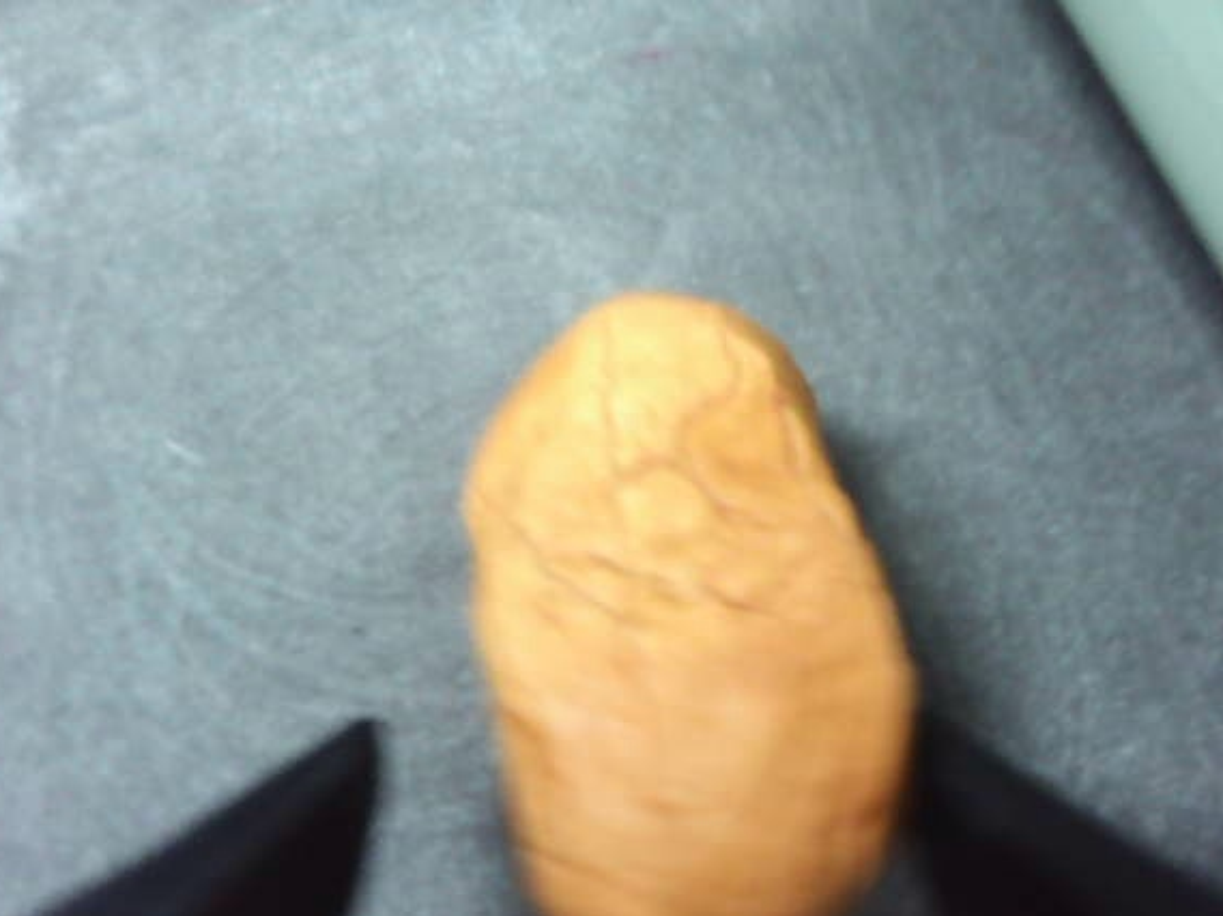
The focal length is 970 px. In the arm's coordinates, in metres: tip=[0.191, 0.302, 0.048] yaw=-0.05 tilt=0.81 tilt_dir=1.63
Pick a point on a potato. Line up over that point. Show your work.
Potato: pixel (678, 648)
Spot straight below the gripper: (648, 745)
Gap right in the image ≈ 0.006 m
Gap up in the image ≈ 0.006 m
Image right, in the arm's axes = (cos(yaw), sin(yaw)) = (cos(-0.05), sin(-0.05)) = (0.999, -0.050)
Image up, in the arm's axes = (-sin(yaw), cos(yaw)) = (0.050, 0.999)
Move = gap right * image right + gap up * image up = 0.006 * (0.999, -0.050) + 0.006 * (0.050, 0.999) = (0.006, 0.006) m
Target = tip + move = (0.191, 0.302) + (0.006, 0.006) = (0.197, 0.308) m
Length of the move = sqrt(0.006^2 + 0.006^2) = 0.008 m
Already lined up (within 0.02 m)? 0.008 < 0.02, so yes
